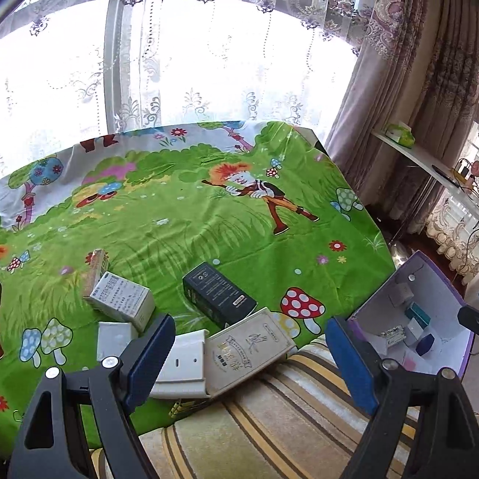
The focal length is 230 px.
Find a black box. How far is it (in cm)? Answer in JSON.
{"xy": [225, 303], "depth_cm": 24.0}
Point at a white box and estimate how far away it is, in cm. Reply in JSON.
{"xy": [127, 301], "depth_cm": 21.9}
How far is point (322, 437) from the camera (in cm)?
12.4
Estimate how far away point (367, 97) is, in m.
0.684
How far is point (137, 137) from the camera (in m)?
0.502
